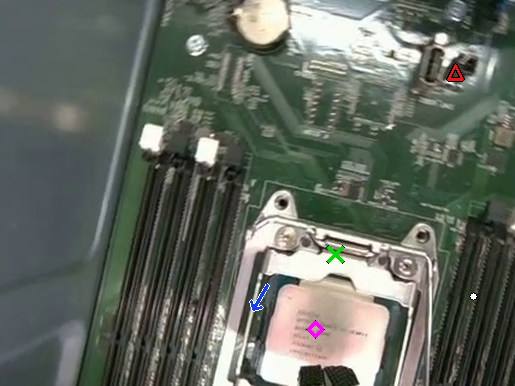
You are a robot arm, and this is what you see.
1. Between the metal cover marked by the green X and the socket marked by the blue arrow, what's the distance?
about 1.5 in
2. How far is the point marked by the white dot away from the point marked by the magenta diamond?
about 2.4 in
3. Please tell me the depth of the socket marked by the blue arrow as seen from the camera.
about 7.2 in
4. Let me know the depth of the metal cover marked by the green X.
about 7.0 in
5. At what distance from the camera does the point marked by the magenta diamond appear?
about 6.9 in
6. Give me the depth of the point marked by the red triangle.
about 7.1 in
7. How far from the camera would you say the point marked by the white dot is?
about 6.9 in
